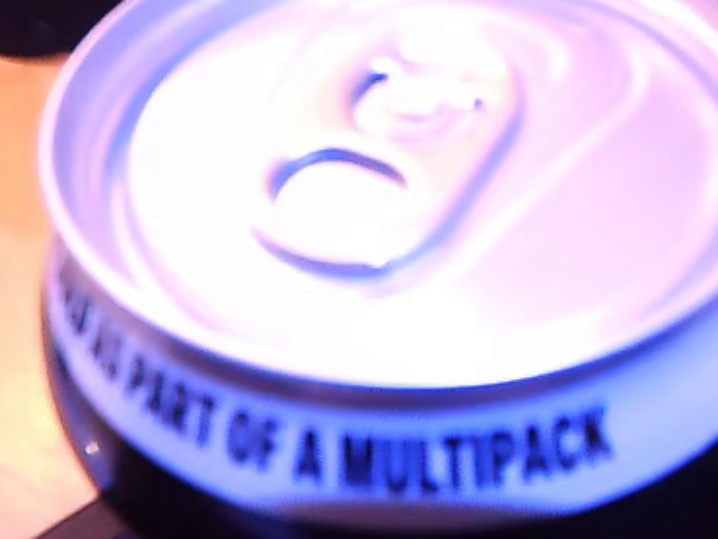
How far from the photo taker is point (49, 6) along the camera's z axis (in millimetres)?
251

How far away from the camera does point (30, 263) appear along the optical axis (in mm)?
383

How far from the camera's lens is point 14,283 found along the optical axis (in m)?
0.375

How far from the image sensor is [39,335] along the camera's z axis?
0.356 metres

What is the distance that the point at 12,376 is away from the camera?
34.2 centimetres

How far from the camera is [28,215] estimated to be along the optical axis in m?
0.404

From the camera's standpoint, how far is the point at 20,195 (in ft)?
1.356

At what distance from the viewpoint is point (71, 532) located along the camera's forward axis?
100 mm

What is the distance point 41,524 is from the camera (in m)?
0.299
